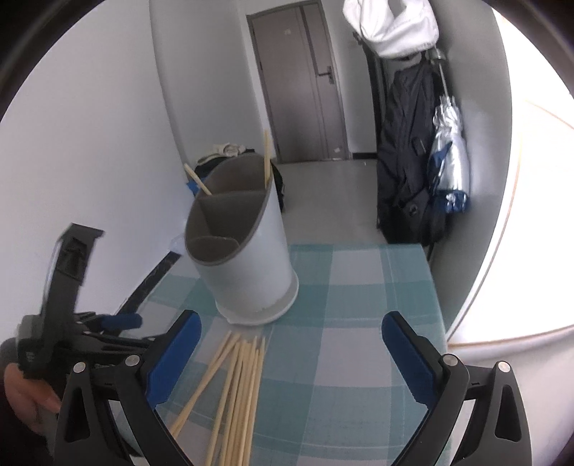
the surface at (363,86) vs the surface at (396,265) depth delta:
140.6 cm
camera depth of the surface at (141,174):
91.4 cm
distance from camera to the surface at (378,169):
43.2 cm
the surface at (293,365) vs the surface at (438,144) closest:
the surface at (293,365)
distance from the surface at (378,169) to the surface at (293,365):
41.3 cm
